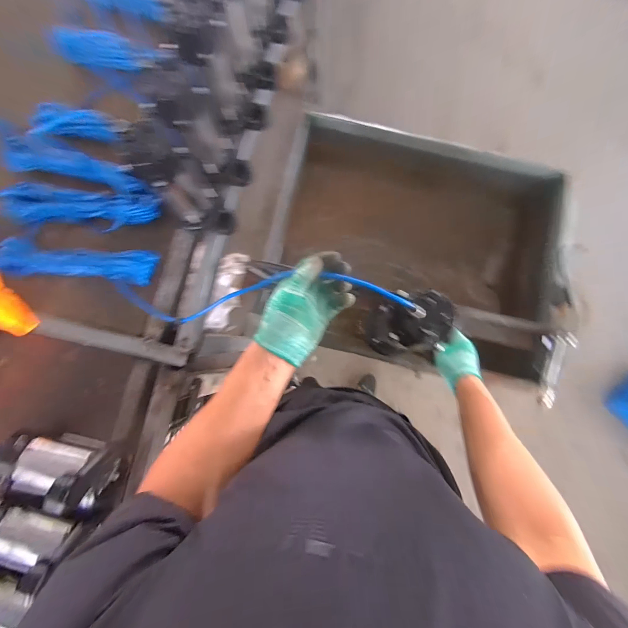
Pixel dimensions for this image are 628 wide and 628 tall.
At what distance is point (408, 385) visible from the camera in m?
1.30

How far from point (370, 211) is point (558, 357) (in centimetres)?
57.7

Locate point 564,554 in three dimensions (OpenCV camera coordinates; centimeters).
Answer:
(27.6, 26.6, 30.6)

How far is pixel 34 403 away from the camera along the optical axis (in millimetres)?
627

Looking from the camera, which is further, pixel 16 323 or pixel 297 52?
pixel 297 52

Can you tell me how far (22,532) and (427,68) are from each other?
2.14 m

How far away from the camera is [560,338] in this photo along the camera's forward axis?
1.950 ft

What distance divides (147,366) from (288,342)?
18.24 inches

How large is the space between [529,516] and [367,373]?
1013mm

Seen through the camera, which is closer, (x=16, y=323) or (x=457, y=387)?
(x=457, y=387)

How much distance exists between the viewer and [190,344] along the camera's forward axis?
64.8 centimetres

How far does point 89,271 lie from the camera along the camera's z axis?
2.131 ft

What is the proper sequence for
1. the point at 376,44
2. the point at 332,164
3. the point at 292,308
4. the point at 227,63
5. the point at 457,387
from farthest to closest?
the point at 376,44
the point at 332,164
the point at 227,63
the point at 457,387
the point at 292,308

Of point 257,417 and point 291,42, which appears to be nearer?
point 257,417

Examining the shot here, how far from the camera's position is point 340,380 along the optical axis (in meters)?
1.39

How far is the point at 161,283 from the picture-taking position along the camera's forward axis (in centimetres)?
65.8

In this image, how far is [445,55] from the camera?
1.29 meters

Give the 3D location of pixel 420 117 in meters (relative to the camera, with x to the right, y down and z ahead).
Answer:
(0.566, -1.047, 1.480)

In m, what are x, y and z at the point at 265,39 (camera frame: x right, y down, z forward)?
(-0.118, -0.669, 0.676)

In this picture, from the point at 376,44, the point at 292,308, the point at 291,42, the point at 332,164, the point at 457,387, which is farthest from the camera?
the point at 376,44

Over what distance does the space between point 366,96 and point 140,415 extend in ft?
5.85

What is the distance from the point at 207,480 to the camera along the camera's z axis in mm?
319

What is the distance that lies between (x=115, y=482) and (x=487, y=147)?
1.87 metres
